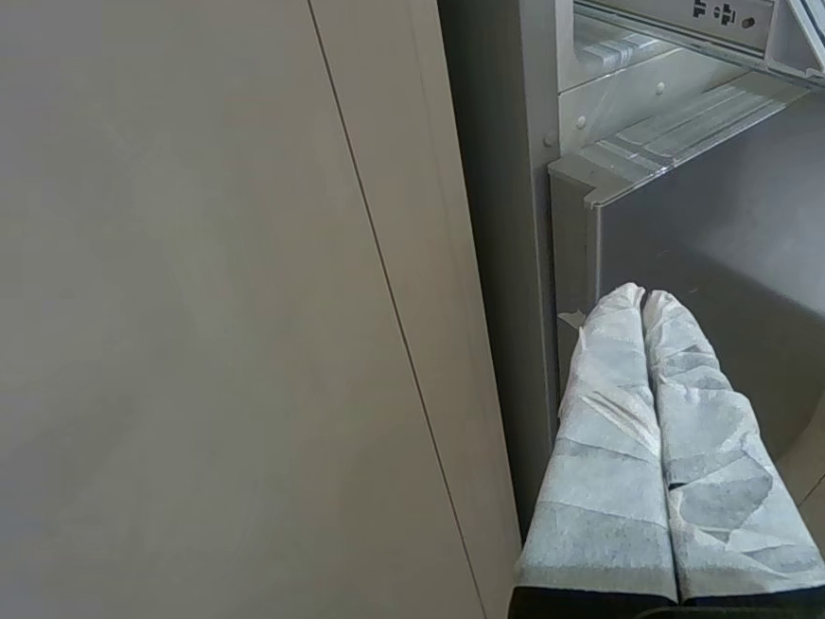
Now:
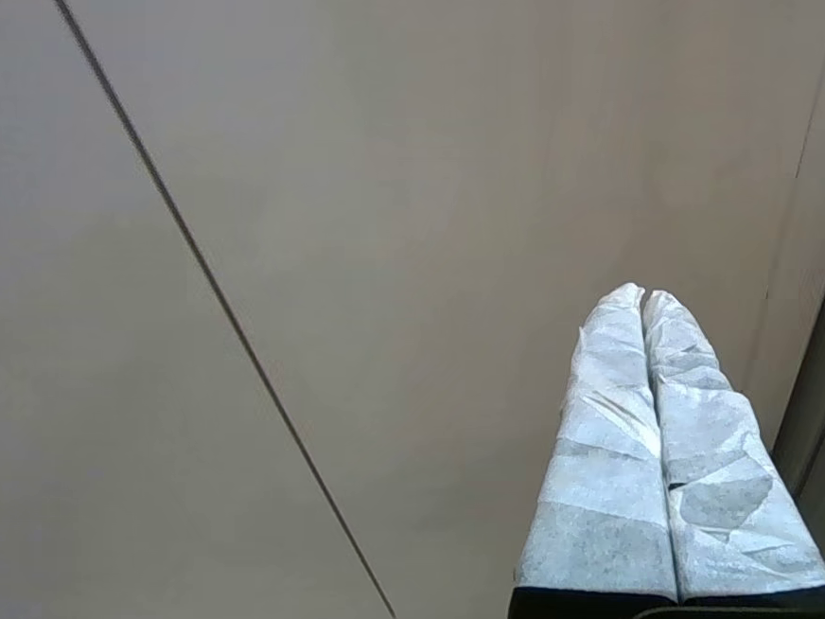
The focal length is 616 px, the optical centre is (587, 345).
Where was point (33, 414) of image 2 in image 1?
out of view
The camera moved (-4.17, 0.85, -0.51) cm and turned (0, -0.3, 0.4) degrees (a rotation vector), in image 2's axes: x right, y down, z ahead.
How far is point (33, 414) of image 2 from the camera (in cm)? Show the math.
In image 1: out of view, so can't triangulate
Depth ≈ 40.1 cm
